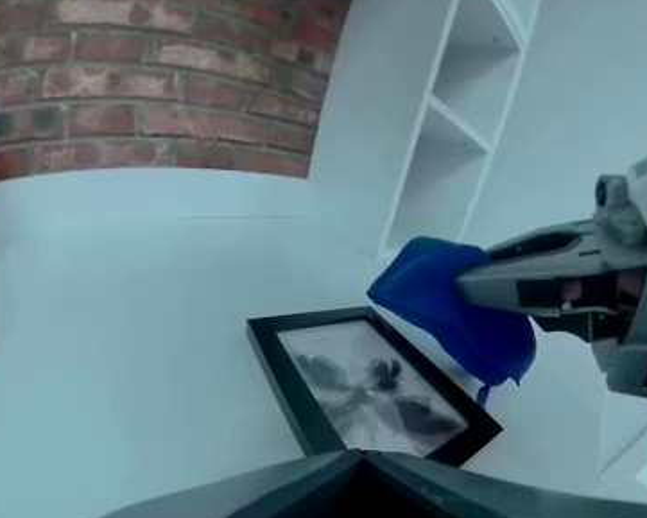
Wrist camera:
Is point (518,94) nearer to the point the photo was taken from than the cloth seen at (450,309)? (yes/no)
No
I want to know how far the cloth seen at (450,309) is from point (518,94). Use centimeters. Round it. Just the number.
93
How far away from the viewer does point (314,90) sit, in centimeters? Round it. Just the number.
57
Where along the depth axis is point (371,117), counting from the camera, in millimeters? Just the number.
421
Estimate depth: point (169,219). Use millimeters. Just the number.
420
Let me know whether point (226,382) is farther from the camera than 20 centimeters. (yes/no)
No
